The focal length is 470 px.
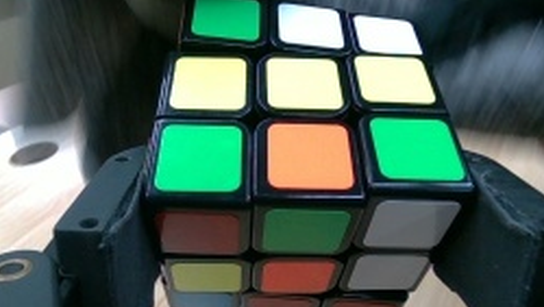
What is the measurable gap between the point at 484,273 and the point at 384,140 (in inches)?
1.11

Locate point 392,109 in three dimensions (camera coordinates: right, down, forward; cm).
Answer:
(2.3, -0.8, 9.4)

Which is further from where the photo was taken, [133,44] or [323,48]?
[133,44]

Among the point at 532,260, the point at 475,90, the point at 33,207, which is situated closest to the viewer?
the point at 532,260

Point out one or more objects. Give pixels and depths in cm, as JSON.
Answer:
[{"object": "cloth", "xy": [146, 9], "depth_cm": 14.2}, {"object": "scrambled colour cube", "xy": [299, 190], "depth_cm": 8.1}]

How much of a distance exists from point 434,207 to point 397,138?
1.4 centimetres

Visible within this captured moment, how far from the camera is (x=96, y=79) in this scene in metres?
0.15

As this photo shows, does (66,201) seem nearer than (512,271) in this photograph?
No

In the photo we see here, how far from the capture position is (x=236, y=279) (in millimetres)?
95

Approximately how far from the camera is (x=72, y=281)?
0.230 feet

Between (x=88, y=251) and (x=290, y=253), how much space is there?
1.48 inches

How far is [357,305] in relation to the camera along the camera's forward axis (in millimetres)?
101

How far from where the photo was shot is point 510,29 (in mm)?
154

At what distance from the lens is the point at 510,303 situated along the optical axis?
2.85 inches

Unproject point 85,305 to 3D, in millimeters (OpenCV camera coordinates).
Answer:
(-29, 24, 72)

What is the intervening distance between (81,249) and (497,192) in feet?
0.22

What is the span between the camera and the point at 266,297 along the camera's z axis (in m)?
0.10

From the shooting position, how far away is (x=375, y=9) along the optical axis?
145 millimetres
